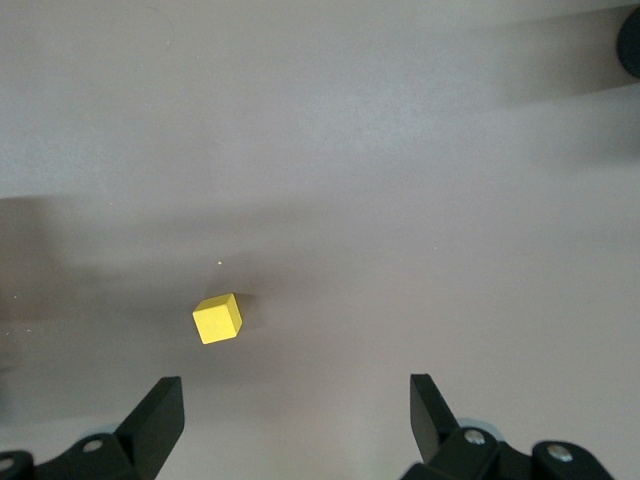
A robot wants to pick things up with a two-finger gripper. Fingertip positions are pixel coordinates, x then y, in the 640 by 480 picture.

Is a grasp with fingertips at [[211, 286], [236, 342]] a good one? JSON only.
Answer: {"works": true}

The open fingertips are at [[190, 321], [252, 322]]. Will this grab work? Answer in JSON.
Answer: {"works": true}

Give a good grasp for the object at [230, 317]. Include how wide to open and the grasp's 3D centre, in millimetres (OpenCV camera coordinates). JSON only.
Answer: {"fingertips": [[209, 291], [233, 339]], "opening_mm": 79, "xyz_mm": [-142, 104, 546]}

